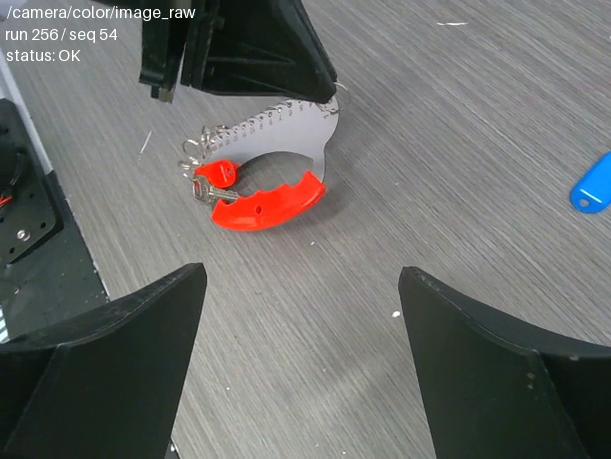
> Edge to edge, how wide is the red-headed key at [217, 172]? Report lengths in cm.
About 3 cm.
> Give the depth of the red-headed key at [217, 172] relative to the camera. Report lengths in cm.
About 31 cm.
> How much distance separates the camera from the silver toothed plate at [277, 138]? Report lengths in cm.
About 31 cm.
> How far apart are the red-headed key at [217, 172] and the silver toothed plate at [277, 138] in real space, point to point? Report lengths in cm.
About 6 cm.
